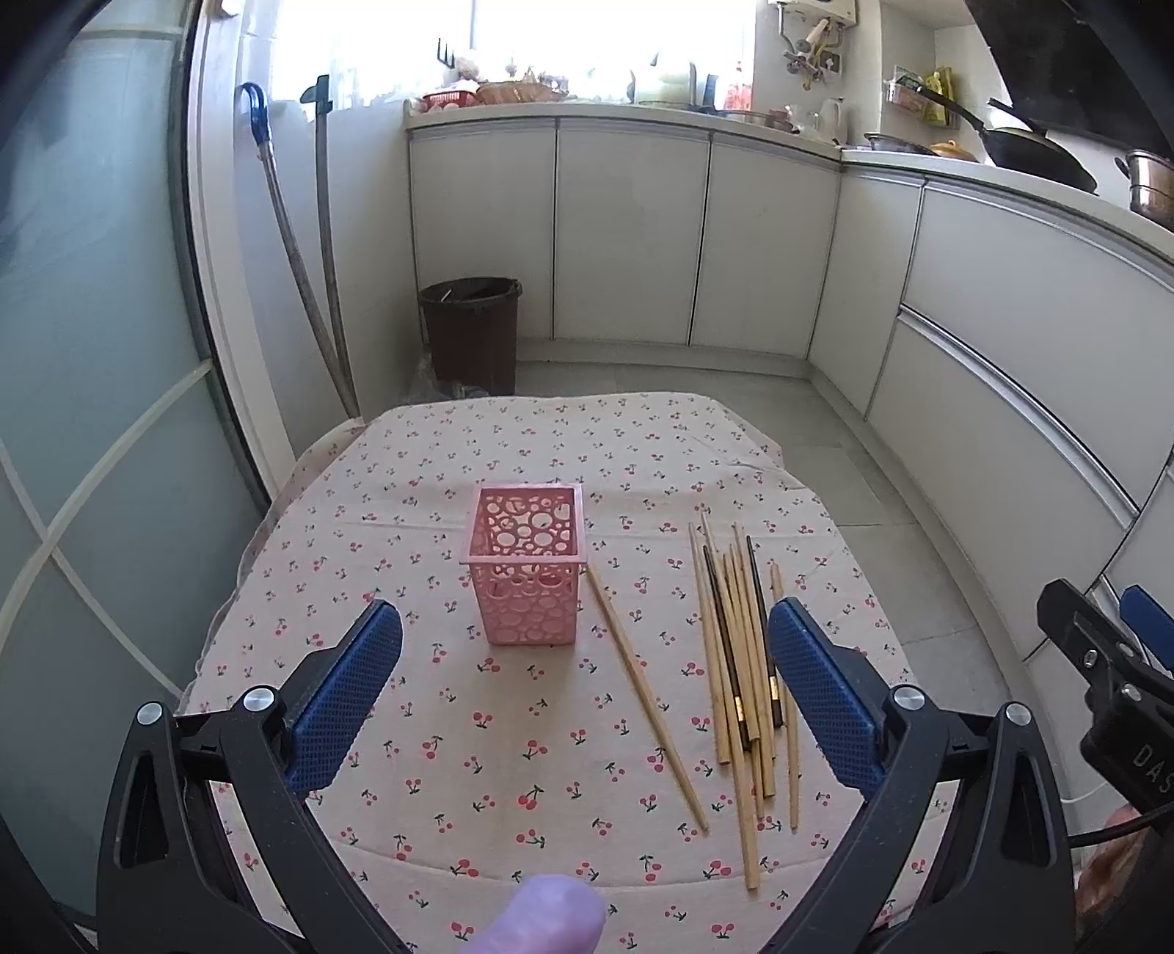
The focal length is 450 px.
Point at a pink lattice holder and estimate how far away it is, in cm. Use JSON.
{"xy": [536, 574], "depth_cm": 27.4}
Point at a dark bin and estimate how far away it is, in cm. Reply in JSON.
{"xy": [470, 316], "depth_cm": 95.3}
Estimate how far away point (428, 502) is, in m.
0.452
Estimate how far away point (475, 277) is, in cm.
115.4
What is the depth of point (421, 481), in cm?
47.2
